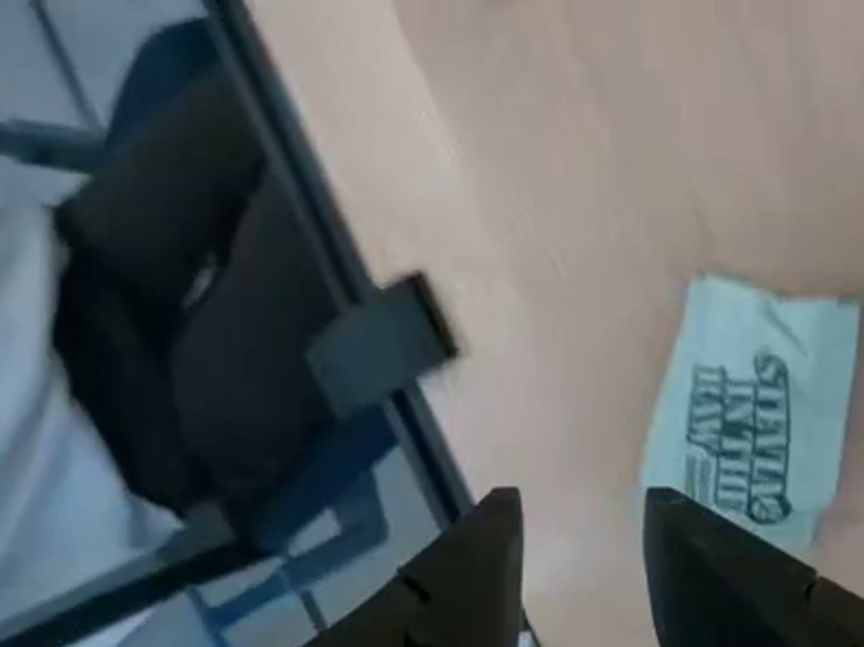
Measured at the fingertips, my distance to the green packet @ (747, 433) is 47 mm.
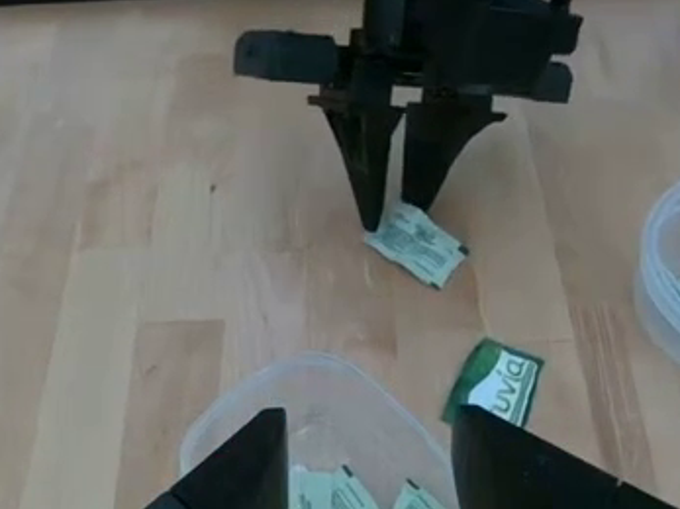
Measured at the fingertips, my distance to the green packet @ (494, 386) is 226 mm.
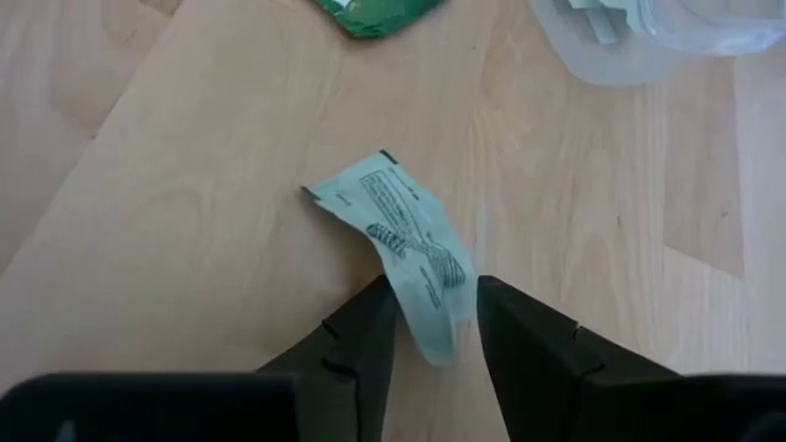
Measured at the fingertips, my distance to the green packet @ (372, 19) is 88 mm.
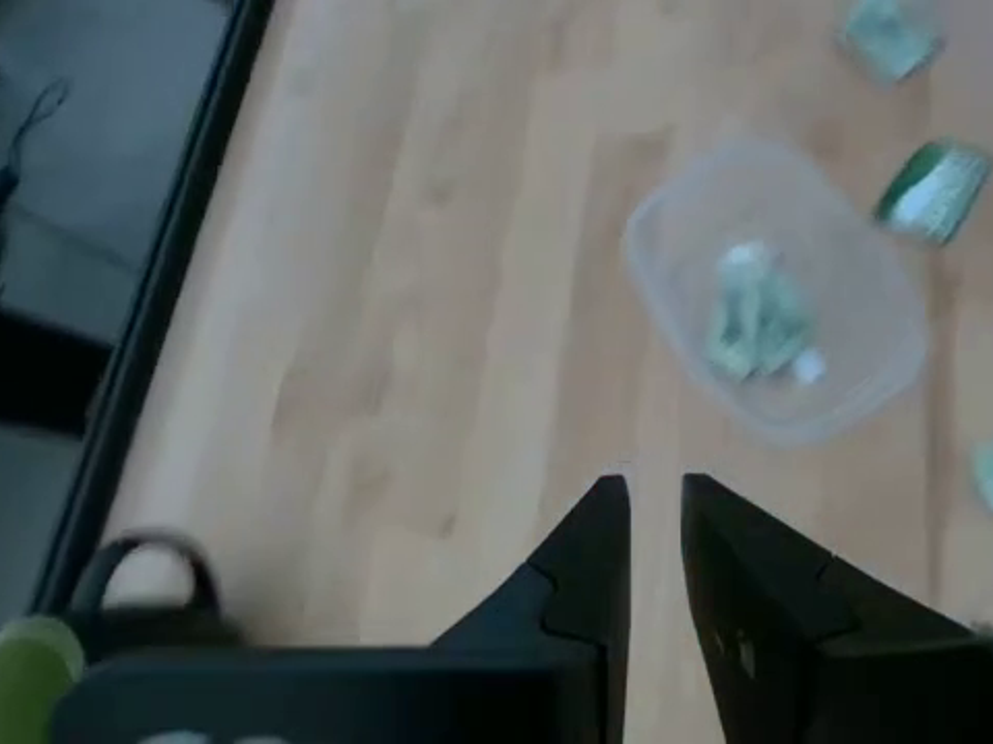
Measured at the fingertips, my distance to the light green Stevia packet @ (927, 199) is 303 mm.
